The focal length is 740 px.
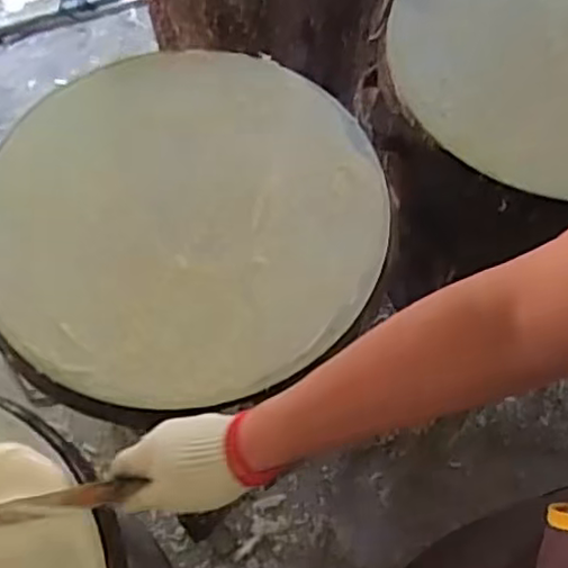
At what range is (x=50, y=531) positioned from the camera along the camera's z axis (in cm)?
59.3

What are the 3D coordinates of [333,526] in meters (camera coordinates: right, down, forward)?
(0.093, 0.460, 1.361)

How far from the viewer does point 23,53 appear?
191.9 cm

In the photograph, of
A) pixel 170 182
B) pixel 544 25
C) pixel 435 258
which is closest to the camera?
pixel 170 182

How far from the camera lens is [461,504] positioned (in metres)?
1.411

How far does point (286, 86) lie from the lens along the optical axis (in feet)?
2.589

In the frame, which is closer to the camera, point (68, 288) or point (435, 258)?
point (68, 288)

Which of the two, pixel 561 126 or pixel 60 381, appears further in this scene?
pixel 561 126

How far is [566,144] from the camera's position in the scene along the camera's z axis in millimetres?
746

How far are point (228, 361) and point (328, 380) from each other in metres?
0.180

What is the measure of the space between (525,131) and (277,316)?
12.74 inches

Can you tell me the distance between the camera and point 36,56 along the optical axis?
1912 millimetres

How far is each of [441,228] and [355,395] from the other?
0.529 m

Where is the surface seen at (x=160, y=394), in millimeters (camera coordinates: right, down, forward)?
(-107, 97, 649)

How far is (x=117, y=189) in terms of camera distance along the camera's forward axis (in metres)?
0.720

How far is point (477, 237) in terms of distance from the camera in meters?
0.983

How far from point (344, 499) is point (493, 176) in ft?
2.696

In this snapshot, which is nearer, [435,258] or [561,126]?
[561,126]

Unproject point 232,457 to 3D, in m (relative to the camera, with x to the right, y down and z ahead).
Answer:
(-0.037, 0.124, 0.525)

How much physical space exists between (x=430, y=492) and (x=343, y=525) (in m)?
0.186

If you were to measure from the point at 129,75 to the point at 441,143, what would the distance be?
32.7 centimetres

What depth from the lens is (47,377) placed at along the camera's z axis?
0.666 metres

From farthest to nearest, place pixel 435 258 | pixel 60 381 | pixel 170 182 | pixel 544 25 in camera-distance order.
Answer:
pixel 435 258
pixel 544 25
pixel 170 182
pixel 60 381
